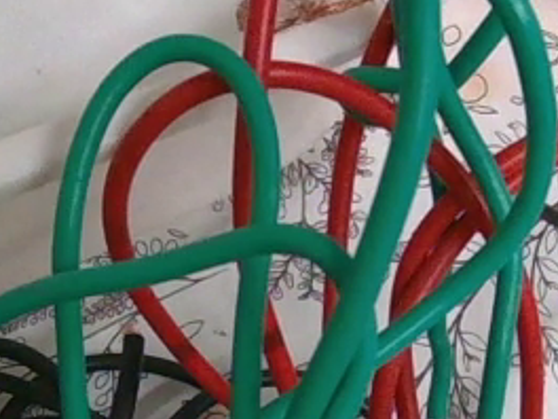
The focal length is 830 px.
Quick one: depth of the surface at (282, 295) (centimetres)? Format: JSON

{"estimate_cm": 16.1}

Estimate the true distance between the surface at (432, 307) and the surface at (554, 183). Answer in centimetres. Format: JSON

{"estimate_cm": 11.0}

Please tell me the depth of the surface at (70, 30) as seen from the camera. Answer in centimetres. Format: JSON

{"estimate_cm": 17.7}

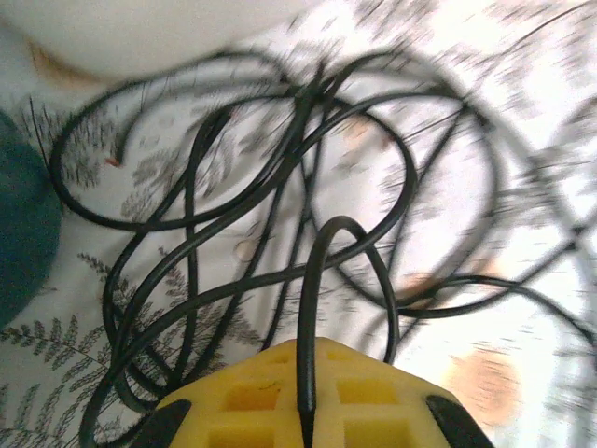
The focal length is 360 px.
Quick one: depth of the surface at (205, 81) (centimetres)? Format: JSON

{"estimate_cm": 14.0}

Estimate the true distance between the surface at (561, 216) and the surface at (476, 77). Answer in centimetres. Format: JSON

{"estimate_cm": 6.4}

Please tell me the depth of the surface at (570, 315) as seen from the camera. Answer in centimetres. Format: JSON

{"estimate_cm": 13.4}

